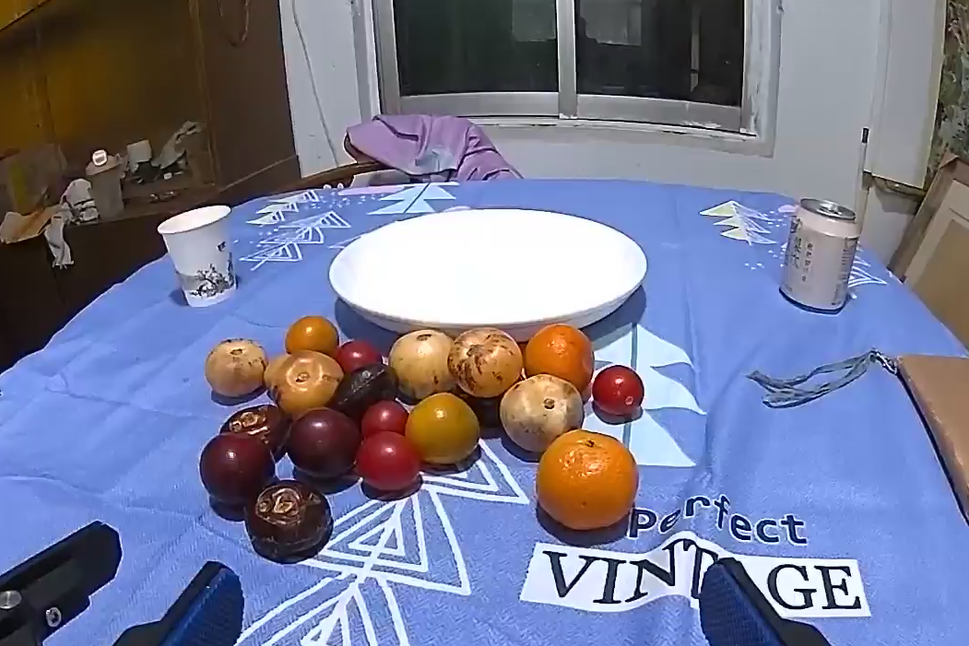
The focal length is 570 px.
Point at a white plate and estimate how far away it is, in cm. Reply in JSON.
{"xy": [513, 269], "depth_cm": 49.7}
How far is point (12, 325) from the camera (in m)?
1.417
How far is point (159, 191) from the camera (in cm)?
128.0
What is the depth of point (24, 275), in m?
1.289
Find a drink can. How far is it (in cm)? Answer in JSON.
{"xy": [825, 228], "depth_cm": 39.4}
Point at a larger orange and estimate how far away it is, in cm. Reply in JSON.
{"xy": [589, 474], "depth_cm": 24.2}
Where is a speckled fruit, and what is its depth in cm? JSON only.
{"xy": [481, 357], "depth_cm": 29.7}
